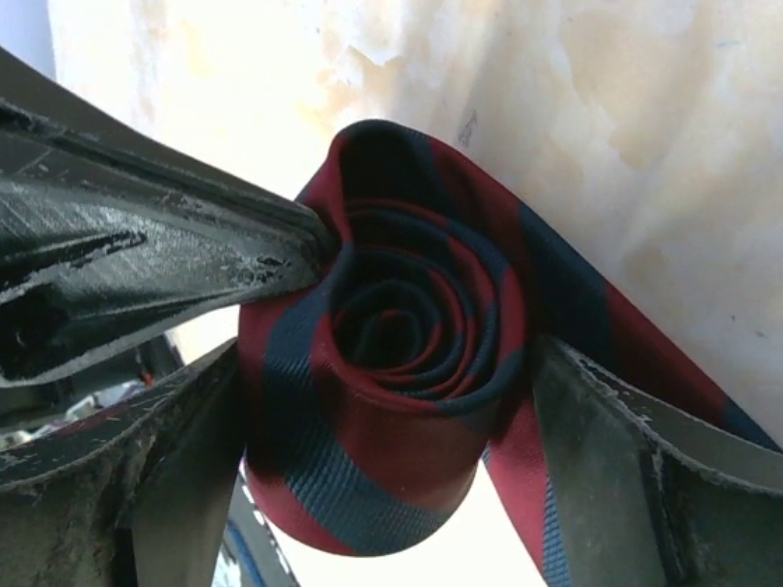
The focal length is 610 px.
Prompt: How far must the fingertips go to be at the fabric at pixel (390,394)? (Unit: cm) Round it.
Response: 4 cm.

